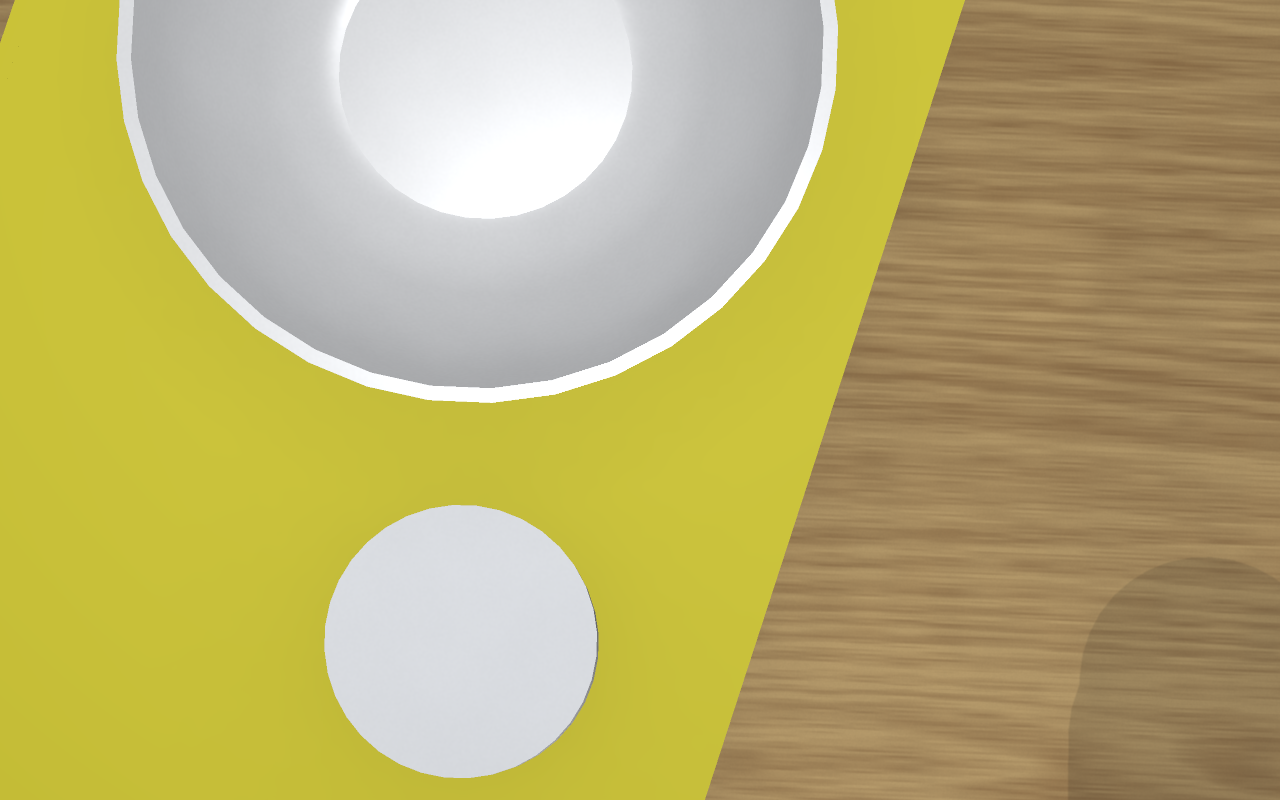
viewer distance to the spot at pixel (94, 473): 853 millimeters
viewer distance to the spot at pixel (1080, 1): 1368 millimeters
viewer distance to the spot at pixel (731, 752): 1348 millimeters
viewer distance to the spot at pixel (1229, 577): 1352 millimeters
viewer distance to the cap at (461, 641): 829 millimeters
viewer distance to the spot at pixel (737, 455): 852 millimeters
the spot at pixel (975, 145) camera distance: 1365 millimeters
